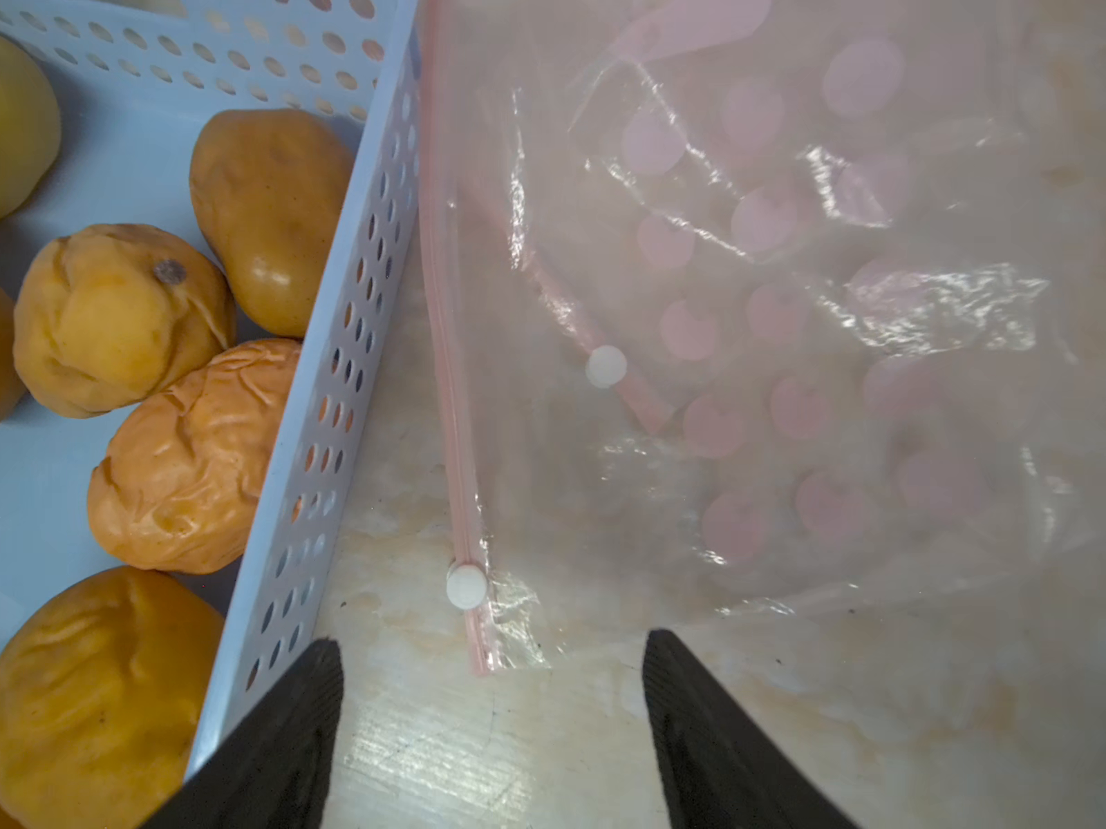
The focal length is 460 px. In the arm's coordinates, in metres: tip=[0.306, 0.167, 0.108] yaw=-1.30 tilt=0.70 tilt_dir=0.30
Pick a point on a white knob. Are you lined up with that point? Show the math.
White knob: at (466, 584)
Going straight down, the gripper lands at: (501, 593)
Gap right in the picture ≈ -0.015 m
Gap up in the picture ≈ 0.003 m
Picture right, in the arm's axes = (cos(yaw), sin(yaw)) = (cos(-1.30), sin(-1.30)) = (0.267, -0.964)
Picture up, in the arm's axes = (-sin(yaw), cos(yaw)) = (0.964, 0.267)
Move = gap right × picture right + gap up × picture up = -0.015 × (0.267, -0.964) + 0.003 × (0.964, 0.267) = (-0.001, 0.015) m
New position = tip + move = (0.306, 0.167) + (-0.001, 0.015) = (0.305, 0.182) m
Distance to move = √((-0.001)² + 0.015²) = 0.015 m
Lined up (within 0.02 m)? 0.015 < 0.02, so yes
